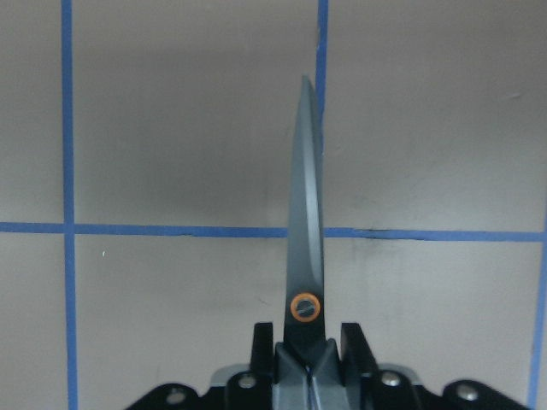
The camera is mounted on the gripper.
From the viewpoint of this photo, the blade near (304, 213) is 14 cm away.
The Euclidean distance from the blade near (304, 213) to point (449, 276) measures 31 cm.
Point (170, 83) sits 38 cm from the camera.
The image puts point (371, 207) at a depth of 39 cm.
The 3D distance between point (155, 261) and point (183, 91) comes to 17 cm.
